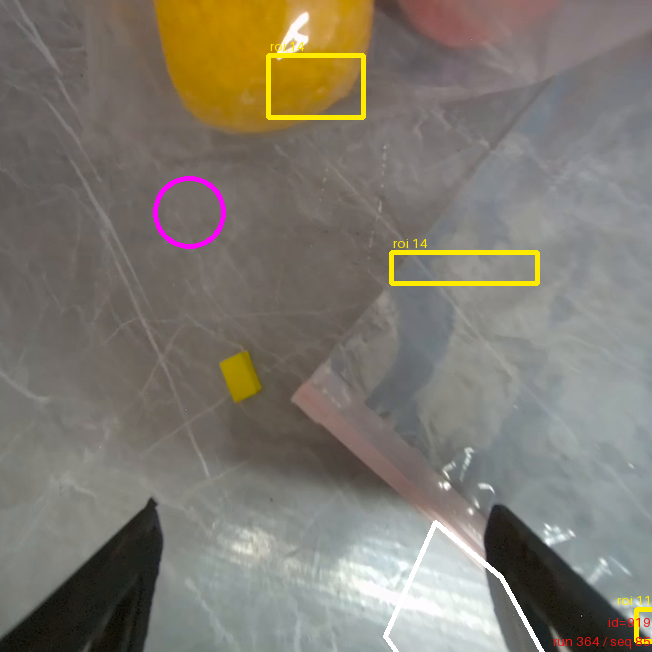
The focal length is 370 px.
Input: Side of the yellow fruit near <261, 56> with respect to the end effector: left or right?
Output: left
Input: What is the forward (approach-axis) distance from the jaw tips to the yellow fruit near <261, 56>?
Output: approx. 0.046 m
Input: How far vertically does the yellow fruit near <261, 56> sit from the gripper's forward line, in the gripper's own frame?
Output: up: 0.102 m
